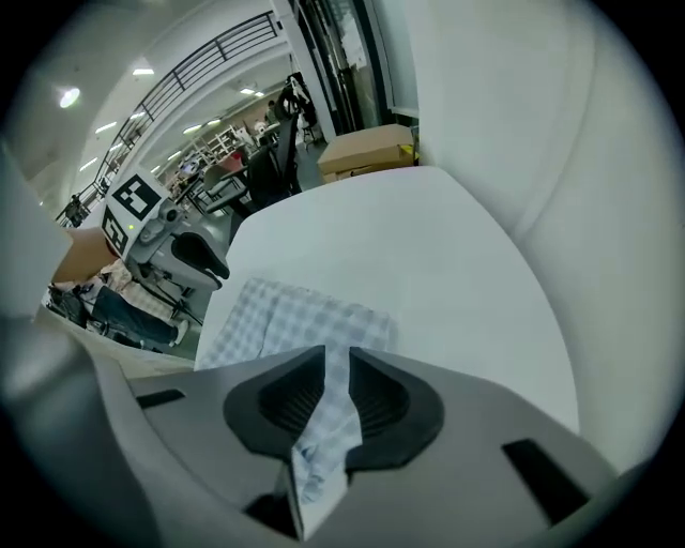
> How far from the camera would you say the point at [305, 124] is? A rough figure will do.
Maybe 255 cm.
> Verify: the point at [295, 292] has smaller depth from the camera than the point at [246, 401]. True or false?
false
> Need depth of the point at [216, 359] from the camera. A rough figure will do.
I'd say 22 cm.
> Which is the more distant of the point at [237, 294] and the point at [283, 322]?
It's the point at [237, 294].
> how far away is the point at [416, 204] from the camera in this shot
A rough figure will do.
It's roughly 29 cm from the lens.
